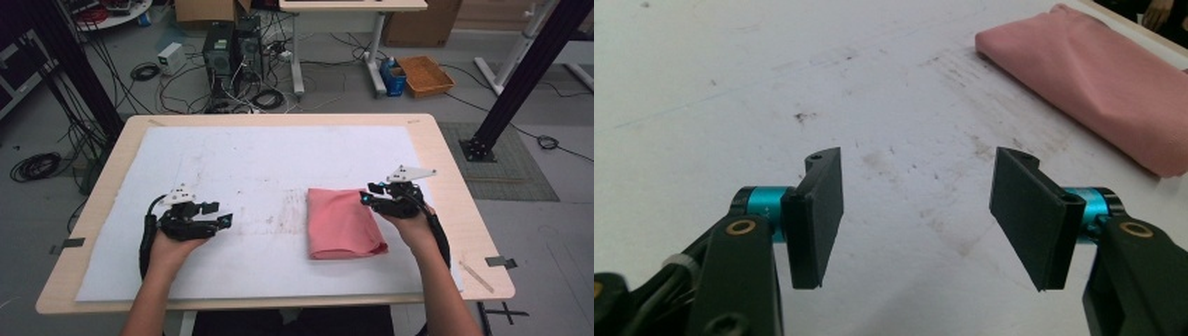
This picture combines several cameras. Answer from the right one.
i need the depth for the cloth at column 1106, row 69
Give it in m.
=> About 0.256 m from the camera.
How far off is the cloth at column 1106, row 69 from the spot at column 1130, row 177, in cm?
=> ~9.9 cm
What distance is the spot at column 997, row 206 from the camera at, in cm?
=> The camera is 11.1 cm from the spot at column 997, row 206.
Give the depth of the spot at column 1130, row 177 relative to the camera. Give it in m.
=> About 0.217 m.
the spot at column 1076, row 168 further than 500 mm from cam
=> nope
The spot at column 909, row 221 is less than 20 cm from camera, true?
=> yep
